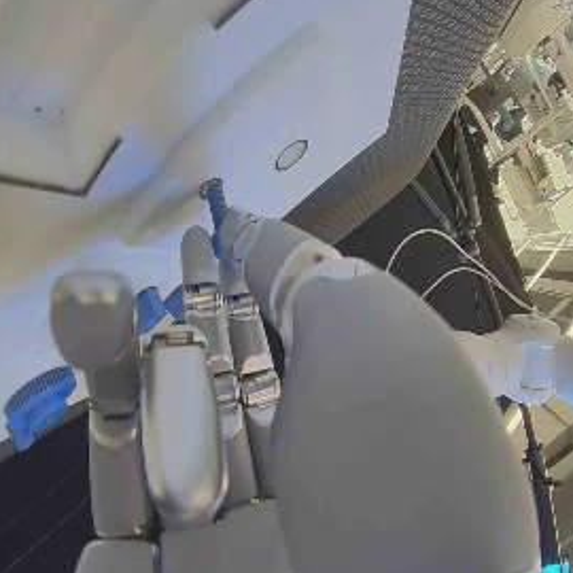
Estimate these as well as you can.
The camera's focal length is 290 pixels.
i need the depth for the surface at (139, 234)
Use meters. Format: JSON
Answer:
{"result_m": 0.126}
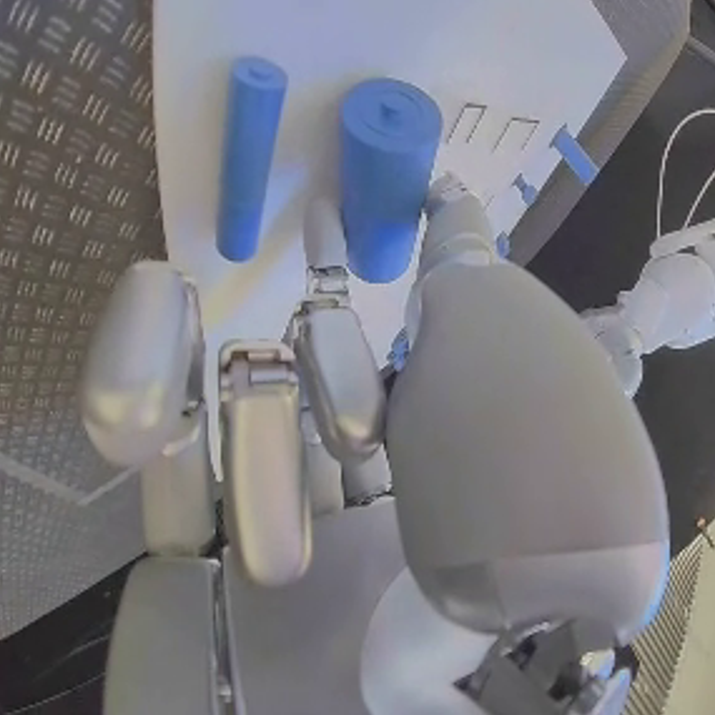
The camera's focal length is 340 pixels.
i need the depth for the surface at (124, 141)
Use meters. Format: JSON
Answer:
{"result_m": 0.071}
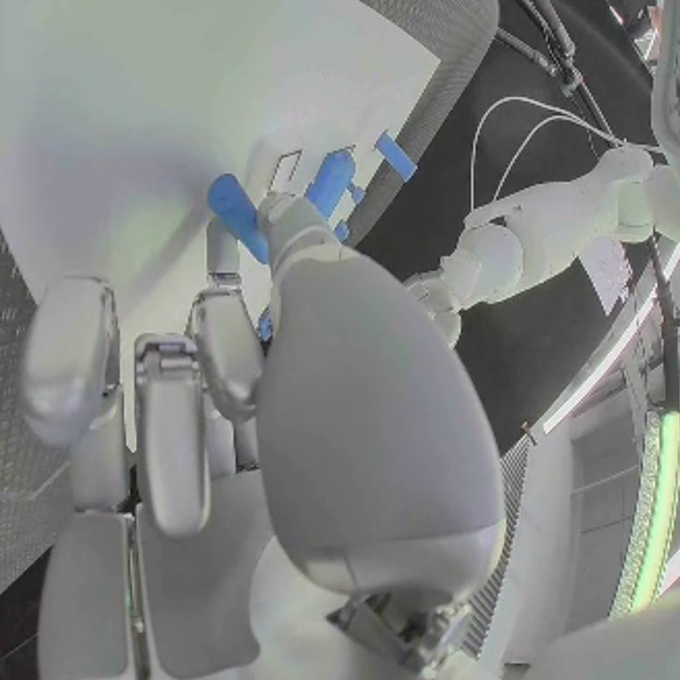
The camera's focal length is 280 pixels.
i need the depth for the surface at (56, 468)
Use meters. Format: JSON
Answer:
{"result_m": 0.142}
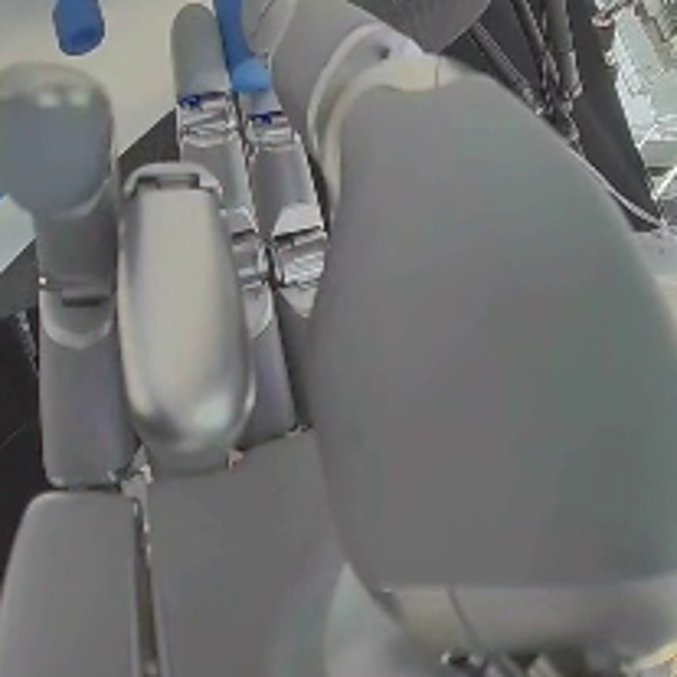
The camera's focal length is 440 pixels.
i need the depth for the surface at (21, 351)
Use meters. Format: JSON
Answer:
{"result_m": 0.823}
